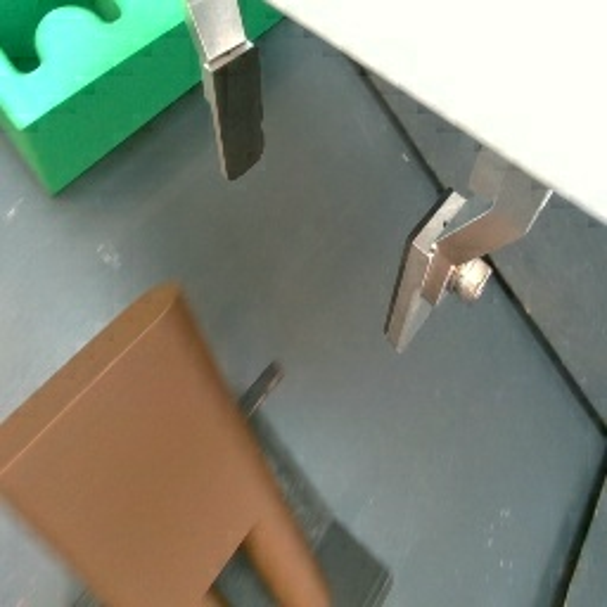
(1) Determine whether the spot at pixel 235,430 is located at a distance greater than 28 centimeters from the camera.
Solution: No.
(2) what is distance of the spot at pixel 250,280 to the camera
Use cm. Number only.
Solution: 24.4
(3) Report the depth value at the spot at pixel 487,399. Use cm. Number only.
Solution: 27.9
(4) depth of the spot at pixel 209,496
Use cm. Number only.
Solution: 13.0
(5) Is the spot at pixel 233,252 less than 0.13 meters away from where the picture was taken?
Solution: No.
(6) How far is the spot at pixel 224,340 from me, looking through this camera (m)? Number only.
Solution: 0.230
